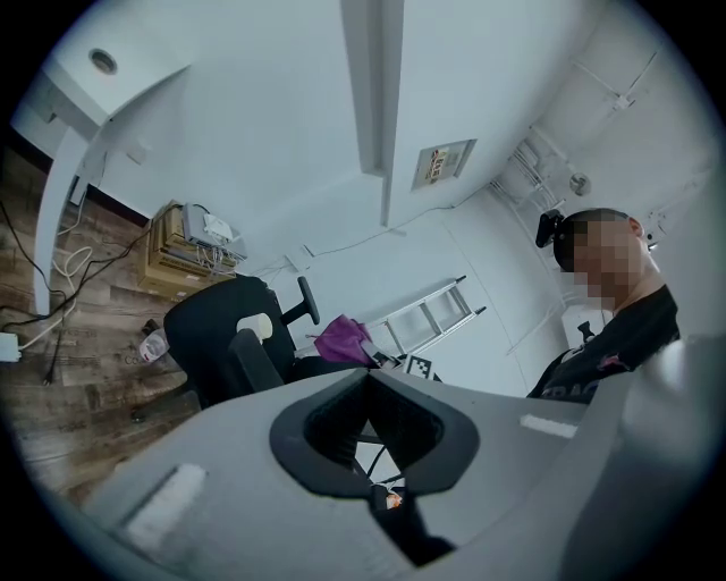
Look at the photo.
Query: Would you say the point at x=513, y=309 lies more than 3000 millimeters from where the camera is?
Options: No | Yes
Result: No
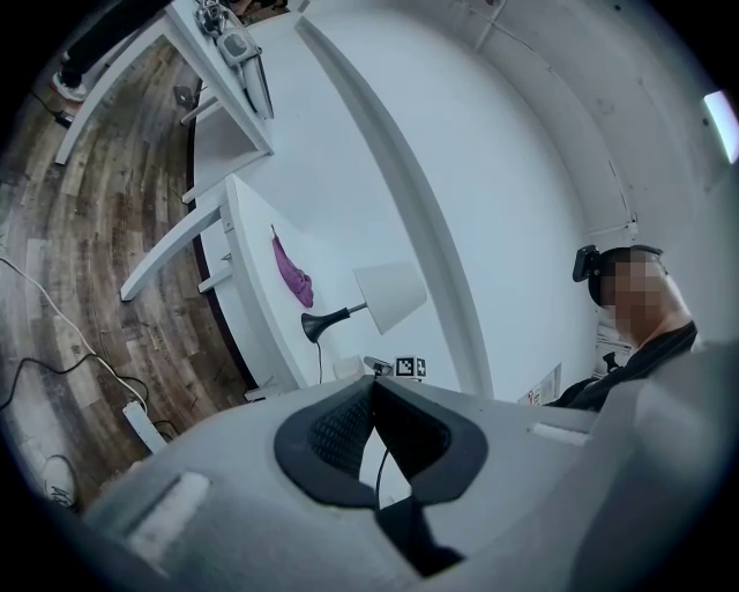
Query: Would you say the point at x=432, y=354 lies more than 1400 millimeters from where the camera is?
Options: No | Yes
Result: No
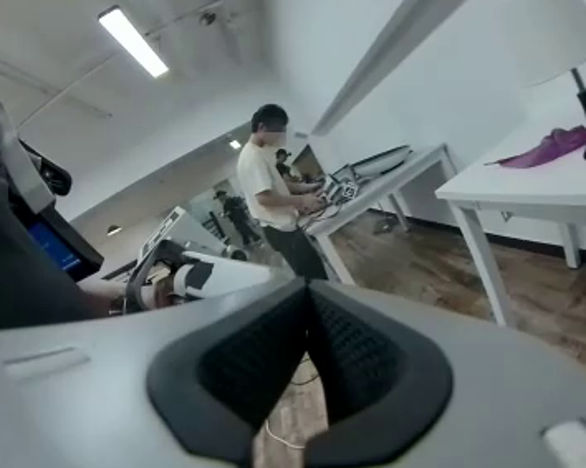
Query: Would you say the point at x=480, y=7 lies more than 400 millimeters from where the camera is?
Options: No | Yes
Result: Yes
